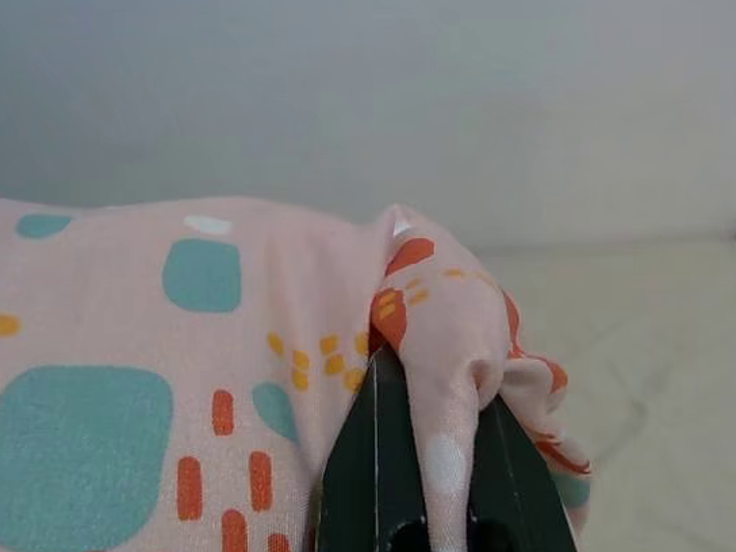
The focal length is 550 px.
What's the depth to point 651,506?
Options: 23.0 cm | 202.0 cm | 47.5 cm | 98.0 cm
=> 47.5 cm
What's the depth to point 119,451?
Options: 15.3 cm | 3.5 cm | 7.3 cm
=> 7.3 cm
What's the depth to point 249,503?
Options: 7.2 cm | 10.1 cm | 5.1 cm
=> 7.2 cm
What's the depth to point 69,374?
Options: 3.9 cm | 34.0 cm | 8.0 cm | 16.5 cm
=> 8.0 cm
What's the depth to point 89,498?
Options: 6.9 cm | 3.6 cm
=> 6.9 cm
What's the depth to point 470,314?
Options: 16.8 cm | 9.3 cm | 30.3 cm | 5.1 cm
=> 9.3 cm
